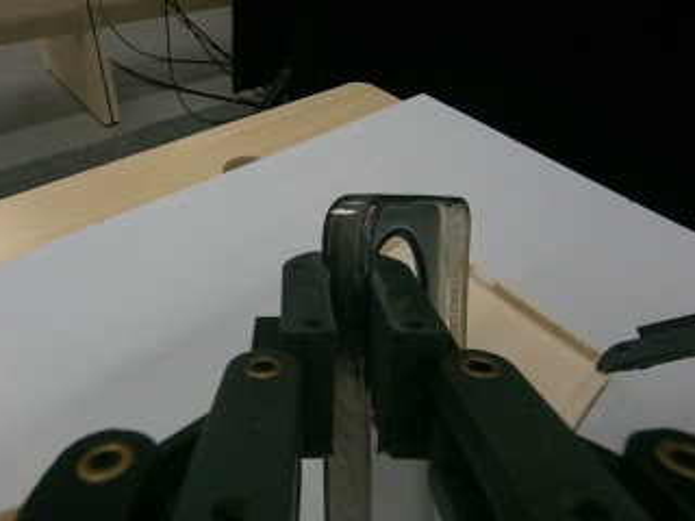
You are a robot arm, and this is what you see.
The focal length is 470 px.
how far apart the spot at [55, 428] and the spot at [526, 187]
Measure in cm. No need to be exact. 42
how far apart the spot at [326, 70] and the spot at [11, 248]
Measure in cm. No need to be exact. 122
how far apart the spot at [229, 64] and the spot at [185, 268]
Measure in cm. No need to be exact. 181
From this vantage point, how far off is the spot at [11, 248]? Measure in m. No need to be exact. 0.33
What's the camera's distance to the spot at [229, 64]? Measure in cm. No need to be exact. 190
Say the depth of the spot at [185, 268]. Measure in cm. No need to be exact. 32
